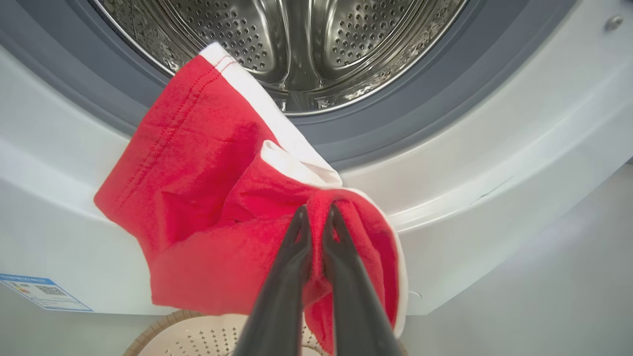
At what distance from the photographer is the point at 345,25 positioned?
0.427 meters

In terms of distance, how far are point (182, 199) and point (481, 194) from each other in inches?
9.16

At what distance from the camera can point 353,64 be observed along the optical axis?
0.465m

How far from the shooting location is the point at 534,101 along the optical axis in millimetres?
154

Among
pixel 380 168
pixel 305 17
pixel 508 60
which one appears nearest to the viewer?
pixel 508 60

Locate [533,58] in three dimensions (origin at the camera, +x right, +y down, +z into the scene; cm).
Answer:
(12.8, -7.9, 13.6)

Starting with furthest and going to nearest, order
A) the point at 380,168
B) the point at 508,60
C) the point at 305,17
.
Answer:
1. the point at 305,17
2. the point at 380,168
3. the point at 508,60

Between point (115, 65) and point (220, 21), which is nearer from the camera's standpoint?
point (115, 65)

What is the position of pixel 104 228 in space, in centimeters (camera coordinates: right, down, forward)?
(-18.0, 3.2, 19.3)

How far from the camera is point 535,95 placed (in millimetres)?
152

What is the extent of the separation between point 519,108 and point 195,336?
14.69 inches

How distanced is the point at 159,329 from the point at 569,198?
0.411 meters

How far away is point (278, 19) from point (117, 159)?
387mm

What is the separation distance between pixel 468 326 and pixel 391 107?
478mm

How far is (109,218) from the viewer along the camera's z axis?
171mm

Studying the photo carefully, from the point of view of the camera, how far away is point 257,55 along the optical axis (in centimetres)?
46.0

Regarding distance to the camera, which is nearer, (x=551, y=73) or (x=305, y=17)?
(x=551, y=73)

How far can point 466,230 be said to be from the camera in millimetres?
221

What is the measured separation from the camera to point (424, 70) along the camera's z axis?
0.166 meters

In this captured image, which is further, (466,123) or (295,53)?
(295,53)

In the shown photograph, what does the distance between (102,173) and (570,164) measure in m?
0.351

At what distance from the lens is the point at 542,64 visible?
0.454 feet

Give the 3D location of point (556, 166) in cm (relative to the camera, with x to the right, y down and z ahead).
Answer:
(17.6, -1.8, 17.0)
